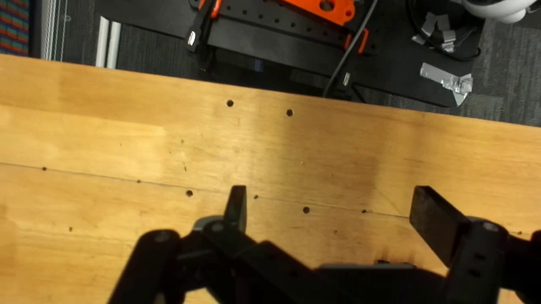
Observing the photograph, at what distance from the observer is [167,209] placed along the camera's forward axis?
1.384 ft

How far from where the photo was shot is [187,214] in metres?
0.422

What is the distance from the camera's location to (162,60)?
4.202ft

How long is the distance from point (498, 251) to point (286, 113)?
1.097 ft

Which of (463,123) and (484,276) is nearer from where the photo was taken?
(484,276)

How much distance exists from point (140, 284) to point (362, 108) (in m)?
0.375

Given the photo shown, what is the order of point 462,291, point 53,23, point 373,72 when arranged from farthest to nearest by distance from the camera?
point 53,23
point 373,72
point 462,291

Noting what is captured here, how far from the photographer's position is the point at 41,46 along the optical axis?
1.199 meters

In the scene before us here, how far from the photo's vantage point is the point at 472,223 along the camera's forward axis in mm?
119

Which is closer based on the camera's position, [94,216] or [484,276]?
[484,276]

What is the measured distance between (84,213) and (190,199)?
146 mm

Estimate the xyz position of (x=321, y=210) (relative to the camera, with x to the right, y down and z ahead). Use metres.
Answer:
(0.067, 0.076, 0.418)

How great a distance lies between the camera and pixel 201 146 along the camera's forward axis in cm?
41.8

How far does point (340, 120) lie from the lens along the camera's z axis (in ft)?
1.356

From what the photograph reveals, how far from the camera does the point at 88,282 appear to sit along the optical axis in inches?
16.73

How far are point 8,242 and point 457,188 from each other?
61.1 centimetres

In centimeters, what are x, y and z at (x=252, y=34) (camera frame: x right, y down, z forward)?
(-3.0, -18.9, 49.1)

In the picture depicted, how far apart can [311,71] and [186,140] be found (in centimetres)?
22.8

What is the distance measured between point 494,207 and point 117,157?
511 mm

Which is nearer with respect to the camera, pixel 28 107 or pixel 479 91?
pixel 28 107

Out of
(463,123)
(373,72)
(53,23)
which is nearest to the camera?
(463,123)

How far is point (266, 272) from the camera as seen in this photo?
85 mm

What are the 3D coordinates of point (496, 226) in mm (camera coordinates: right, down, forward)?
(83, 27, 115)
